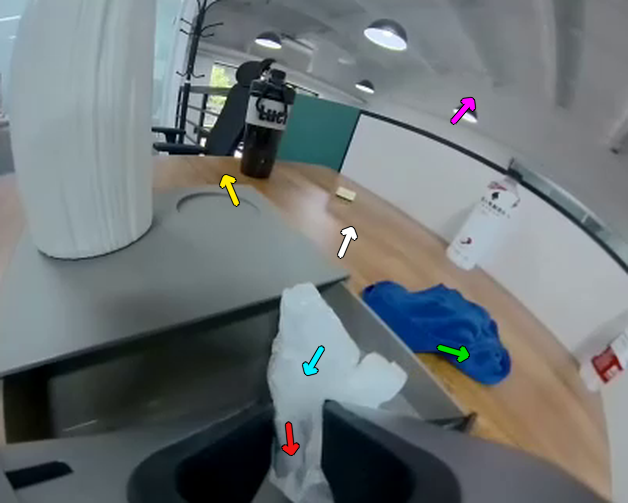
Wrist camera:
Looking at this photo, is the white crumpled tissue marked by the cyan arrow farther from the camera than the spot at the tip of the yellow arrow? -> No
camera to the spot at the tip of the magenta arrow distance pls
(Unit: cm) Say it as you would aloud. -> Four hundred thirty-one centimetres
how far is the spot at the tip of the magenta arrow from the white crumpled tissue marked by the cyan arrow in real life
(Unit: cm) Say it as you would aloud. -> Six hundred thirty-seven centimetres
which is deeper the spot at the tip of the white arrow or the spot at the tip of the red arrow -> The spot at the tip of the white arrow
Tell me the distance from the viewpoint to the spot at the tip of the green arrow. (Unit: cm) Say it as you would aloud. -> Twenty-one centimetres
